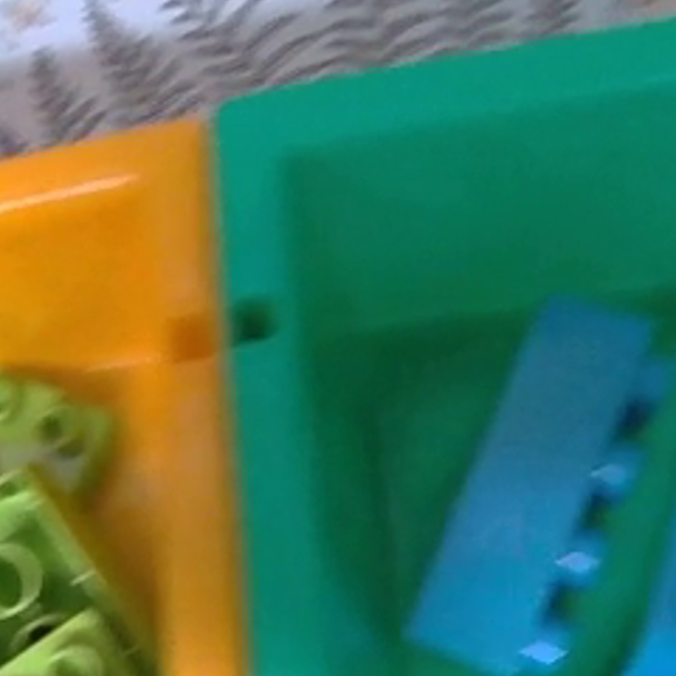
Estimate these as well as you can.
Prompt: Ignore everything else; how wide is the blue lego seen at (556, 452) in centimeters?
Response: about 2.1 cm

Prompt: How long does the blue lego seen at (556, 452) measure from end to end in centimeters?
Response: about 6.2 cm

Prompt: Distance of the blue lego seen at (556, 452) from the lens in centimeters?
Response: about 18.0 cm

